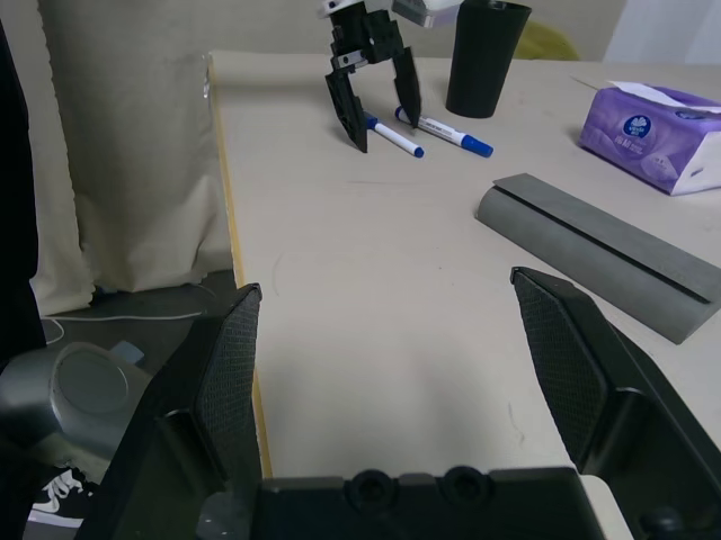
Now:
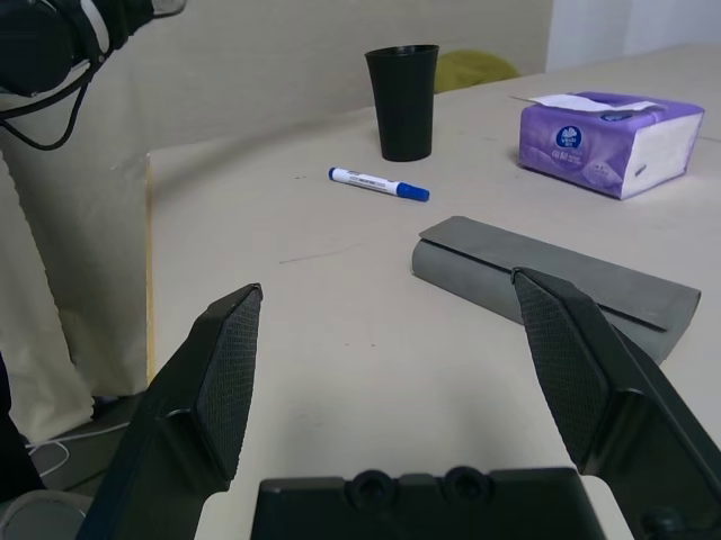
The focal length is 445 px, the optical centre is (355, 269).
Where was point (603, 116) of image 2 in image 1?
[677, 112]
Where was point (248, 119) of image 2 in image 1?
[300, 43]
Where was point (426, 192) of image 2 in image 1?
[490, 149]
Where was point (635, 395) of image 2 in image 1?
on the gripper
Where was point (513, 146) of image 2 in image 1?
[575, 125]
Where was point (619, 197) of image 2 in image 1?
[669, 193]
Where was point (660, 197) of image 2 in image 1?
[707, 201]
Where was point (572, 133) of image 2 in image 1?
[642, 123]
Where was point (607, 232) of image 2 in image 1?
[655, 220]
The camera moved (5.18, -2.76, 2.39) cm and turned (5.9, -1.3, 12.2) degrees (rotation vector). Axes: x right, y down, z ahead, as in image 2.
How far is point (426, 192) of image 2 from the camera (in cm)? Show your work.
In image 1: (490, 149)
Lens distortion: small
Without the rotation = (490, 149) rotated by (-5.9, 1.3, -12.2) degrees = (474, 170)
Parallax in x = 474 − 426 = 48 px
Pixels from centre = 474 − 355 = 119 px
Depth = (focal length × move right − pixels from centre × move ahead) / parallax = (445 × 5.18 − 119 × 2.39) / 48 = (2305.1 − 284.41) / 48 = 2020.69 / 48 = 42.1 cm
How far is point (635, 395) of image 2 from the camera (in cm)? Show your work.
In image 1: it moves with the camera, so can't triangulate
Estimated depth ≈ 7.6 cm
